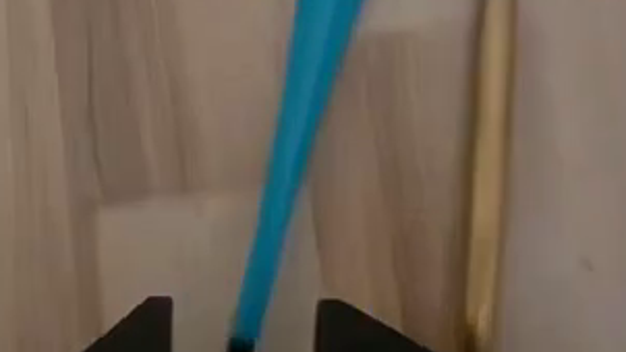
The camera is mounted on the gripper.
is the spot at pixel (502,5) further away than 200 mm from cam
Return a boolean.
false

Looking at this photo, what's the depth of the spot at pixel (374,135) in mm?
130 mm

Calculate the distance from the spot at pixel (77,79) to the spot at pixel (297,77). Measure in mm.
43 mm

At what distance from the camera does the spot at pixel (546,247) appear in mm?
129 mm

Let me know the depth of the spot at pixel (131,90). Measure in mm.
129 mm

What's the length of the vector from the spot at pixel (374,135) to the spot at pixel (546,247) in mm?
37 mm

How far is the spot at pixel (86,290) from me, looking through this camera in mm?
123 mm

